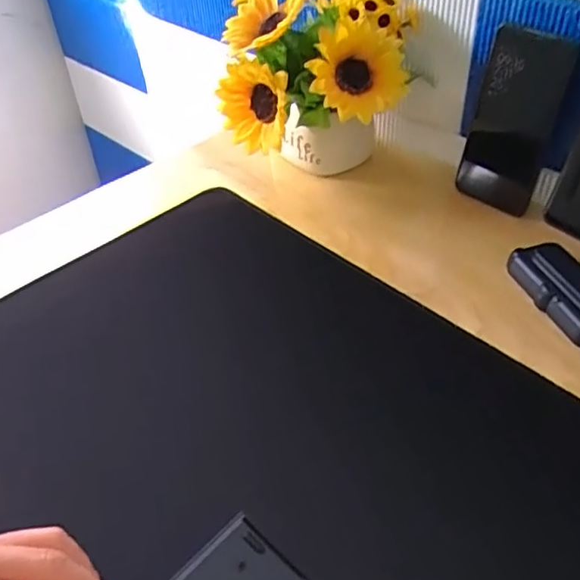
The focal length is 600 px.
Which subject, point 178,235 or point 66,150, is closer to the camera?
point 178,235

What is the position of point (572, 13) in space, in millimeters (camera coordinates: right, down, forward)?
(231, -227, 486)

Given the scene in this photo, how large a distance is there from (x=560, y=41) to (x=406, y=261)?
219mm

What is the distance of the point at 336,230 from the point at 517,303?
175 mm

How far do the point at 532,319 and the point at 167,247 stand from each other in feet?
1.060

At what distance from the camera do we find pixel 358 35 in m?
0.545

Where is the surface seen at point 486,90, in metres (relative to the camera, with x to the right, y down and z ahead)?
(0.183, -0.185, 0.554)

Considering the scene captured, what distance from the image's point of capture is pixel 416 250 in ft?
1.839

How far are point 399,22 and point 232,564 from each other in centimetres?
49.3

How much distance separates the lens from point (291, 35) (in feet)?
2.010

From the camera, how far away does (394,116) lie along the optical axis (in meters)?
0.642

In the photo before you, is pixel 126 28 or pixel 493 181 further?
pixel 126 28

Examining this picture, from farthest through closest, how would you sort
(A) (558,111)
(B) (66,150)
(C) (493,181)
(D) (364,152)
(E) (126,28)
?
(B) (66,150)
(E) (126,28)
(D) (364,152)
(C) (493,181)
(A) (558,111)

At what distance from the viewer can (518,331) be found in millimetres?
476

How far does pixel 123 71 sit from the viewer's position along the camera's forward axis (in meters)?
1.099

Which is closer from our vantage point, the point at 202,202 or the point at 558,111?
the point at 558,111

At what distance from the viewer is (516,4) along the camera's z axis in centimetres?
51.2

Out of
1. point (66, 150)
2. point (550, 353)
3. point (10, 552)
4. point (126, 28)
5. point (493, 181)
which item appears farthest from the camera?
point (66, 150)

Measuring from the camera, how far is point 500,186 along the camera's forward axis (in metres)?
0.587

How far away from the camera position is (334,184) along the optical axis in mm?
633

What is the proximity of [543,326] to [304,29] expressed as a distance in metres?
0.383

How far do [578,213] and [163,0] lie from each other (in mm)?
783

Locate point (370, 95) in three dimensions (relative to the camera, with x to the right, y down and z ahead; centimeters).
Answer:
(7.3, -17.6, 54.1)
